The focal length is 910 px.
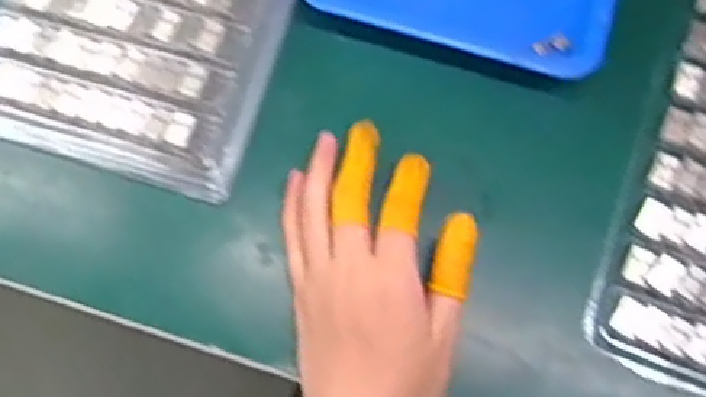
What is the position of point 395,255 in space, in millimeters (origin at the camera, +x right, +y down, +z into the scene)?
(19, 27, 446)

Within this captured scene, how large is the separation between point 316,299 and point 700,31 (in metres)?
0.27

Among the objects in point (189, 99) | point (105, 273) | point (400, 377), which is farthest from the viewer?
point (105, 273)

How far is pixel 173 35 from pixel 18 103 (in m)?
0.09

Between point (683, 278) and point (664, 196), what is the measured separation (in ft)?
0.15

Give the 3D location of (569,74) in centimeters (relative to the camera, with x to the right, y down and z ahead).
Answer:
(11.6, -6.8, 50.7)

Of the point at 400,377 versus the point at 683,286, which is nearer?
the point at 400,377

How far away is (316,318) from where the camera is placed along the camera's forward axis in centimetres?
45.7

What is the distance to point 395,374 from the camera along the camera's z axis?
0.43 metres

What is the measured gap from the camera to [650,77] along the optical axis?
52.4 cm

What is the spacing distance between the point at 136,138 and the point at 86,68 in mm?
55

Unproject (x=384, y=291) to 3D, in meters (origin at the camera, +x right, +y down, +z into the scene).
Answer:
(0.014, 0.044, 0.439)

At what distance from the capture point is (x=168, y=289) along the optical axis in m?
0.89

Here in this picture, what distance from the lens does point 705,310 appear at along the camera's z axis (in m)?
0.49

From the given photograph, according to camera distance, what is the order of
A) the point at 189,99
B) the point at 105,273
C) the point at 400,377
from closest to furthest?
the point at 400,377
the point at 189,99
the point at 105,273

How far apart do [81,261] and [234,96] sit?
472 millimetres

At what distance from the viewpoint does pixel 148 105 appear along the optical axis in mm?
484

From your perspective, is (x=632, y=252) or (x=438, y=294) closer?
(x=438, y=294)

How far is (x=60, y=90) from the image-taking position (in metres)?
0.49

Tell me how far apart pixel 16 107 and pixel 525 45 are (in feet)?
0.95

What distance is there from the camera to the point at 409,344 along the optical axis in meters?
0.44

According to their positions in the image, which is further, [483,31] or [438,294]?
[483,31]

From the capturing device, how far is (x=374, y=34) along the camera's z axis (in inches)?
20.55
